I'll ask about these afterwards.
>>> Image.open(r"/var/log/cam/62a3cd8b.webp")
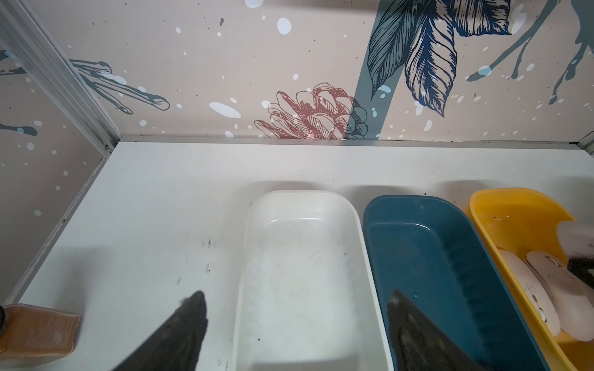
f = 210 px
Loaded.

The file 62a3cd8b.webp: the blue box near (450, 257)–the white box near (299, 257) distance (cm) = 24.4
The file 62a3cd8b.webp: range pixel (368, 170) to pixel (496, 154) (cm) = 32.8
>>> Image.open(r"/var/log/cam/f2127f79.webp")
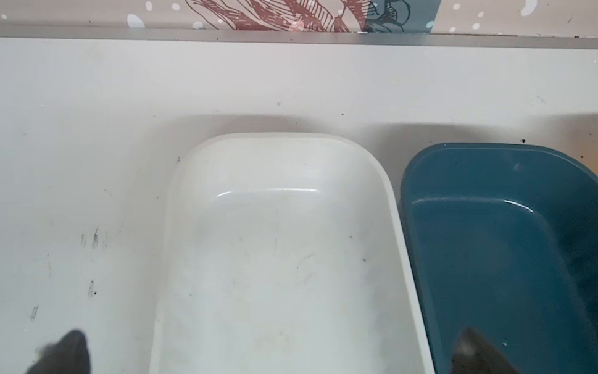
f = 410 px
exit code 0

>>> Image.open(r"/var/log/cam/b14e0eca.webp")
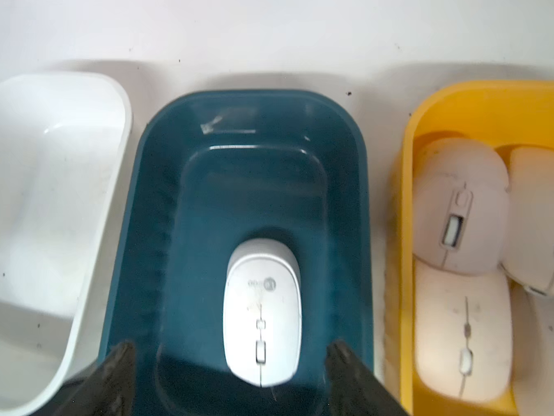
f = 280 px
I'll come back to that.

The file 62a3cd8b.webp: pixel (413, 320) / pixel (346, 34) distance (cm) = 41.0
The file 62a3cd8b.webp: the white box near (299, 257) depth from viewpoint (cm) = 32.9
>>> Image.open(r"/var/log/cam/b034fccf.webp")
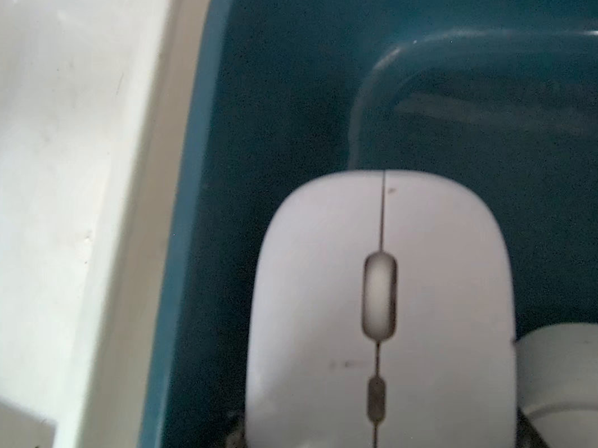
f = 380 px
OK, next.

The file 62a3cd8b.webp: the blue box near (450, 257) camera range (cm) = 33.5
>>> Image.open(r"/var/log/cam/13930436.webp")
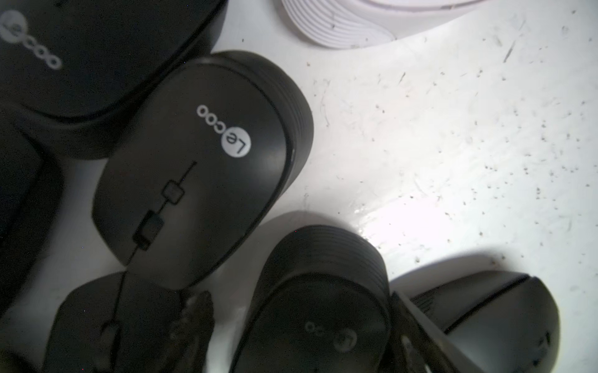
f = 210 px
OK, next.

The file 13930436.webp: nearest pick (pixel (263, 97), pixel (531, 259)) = pixel (263, 97)
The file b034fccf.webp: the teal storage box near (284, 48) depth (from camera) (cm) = 9.4
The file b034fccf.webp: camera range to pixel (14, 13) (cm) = 19.8
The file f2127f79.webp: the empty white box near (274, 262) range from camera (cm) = 34.5
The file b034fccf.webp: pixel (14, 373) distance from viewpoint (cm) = 19.6
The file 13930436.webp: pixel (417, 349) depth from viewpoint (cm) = 7.1
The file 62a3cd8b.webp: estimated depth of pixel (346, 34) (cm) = 36.4
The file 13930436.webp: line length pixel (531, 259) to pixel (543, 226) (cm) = 1.8
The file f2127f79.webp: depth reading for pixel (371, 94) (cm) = 44.0
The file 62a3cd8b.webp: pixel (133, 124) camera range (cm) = 47.0
